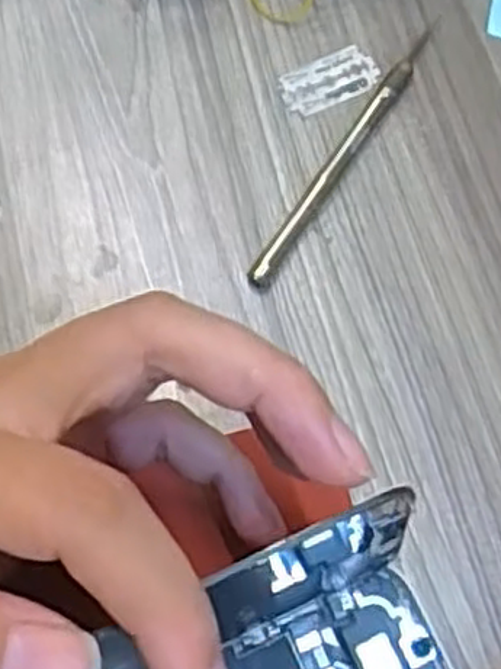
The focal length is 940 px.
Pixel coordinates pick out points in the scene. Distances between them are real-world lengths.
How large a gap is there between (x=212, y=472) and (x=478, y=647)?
0.395 ft

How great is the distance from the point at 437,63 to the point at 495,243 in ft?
0.264

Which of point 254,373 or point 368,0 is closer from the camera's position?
point 254,373

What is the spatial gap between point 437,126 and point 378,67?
0.112 ft

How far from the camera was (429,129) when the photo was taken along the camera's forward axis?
372mm

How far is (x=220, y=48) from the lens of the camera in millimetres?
376

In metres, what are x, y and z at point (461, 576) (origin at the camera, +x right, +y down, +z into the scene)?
(0.069, 0.079, 0.322)

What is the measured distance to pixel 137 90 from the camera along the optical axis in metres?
0.367

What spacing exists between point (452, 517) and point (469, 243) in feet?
0.335

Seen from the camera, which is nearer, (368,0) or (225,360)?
(225,360)

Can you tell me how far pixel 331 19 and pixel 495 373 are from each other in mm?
158

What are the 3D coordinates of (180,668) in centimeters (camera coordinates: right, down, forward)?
(-1.4, 6.4, 18.9)

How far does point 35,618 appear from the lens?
192 millimetres

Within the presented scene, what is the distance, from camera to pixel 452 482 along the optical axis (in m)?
0.329

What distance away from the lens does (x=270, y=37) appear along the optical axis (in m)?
0.377

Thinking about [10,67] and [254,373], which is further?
[10,67]

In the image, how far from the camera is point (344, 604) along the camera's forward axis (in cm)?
26.9

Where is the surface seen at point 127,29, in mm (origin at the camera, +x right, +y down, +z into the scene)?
(-51, -126, 375)

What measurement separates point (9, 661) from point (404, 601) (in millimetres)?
122

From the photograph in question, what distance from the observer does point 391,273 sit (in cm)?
34.9

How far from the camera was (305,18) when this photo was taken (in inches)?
14.85
